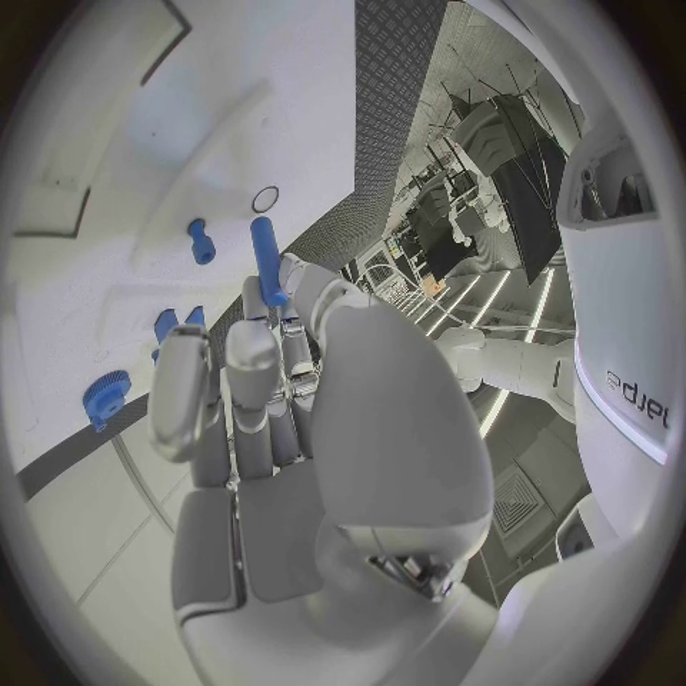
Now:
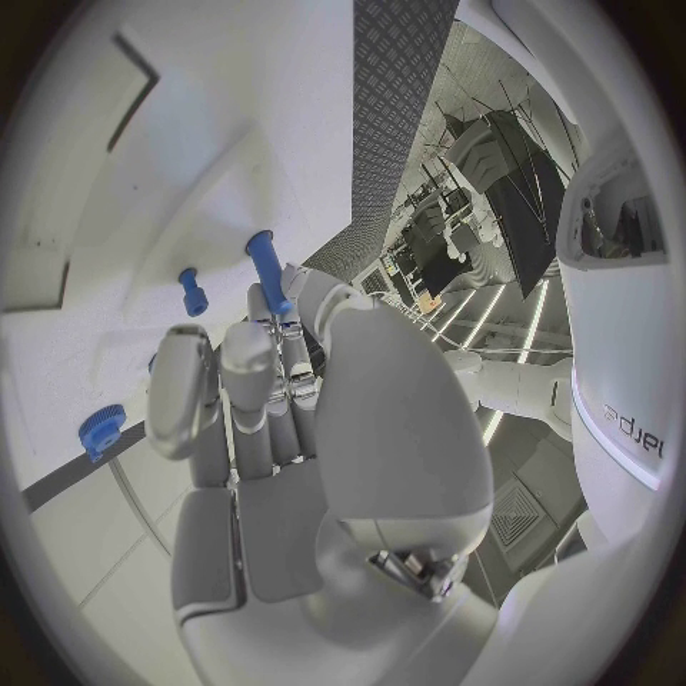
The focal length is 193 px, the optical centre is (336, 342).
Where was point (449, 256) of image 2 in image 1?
[454, 240]
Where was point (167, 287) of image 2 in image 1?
[177, 238]
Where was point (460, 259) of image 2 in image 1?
[466, 243]
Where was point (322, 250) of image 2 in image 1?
[326, 218]
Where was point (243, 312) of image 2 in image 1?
[248, 276]
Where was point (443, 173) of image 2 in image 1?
[449, 155]
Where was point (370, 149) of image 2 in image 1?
[373, 115]
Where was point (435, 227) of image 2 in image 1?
[440, 210]
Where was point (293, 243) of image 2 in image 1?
[298, 204]
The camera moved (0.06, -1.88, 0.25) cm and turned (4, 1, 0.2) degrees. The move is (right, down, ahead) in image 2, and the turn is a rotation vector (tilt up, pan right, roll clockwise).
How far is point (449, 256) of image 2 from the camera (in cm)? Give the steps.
In image 1: (454, 240)
Lens distortion: too large to triangulate
Estimated depth ≈ 263.2 cm
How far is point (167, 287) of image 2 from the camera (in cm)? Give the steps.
In image 1: (177, 238)
Lens distortion: too large to triangulate
Estimated depth ≈ 8.5 cm
